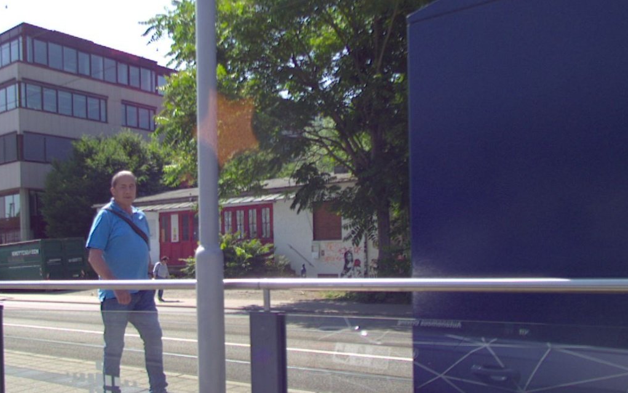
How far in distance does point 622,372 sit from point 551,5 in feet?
18.3

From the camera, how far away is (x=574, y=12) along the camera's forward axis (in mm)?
1896

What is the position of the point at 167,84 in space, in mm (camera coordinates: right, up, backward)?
(-513, 377, -2137)

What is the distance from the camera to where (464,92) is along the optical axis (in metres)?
2.03

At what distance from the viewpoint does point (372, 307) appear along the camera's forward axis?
55.5ft

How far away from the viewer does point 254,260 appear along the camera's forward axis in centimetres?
217

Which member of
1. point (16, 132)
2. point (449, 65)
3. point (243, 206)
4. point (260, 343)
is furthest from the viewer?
point (16, 132)

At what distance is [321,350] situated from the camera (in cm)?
827

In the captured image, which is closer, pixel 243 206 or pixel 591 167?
pixel 591 167

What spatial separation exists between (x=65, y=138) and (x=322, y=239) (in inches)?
1001

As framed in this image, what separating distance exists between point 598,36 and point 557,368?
19.0 feet

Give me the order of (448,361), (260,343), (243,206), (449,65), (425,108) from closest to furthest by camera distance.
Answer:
(425,108)
(449,65)
(448,361)
(260,343)
(243,206)

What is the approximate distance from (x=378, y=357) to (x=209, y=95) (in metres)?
5.79

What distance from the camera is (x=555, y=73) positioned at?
190 centimetres

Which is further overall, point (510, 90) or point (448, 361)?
point (448, 361)

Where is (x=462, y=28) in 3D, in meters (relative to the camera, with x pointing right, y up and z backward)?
(0.45, 0.50, -2.08)

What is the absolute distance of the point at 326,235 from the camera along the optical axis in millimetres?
25701

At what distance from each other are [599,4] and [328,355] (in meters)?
6.48

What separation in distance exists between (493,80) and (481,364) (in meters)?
5.49

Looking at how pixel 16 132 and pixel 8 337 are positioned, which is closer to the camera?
pixel 8 337

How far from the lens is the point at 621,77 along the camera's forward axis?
6.01 feet

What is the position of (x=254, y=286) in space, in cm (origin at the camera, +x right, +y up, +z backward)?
(-21, -31, -214)

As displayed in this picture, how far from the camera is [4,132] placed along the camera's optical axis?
133 ft
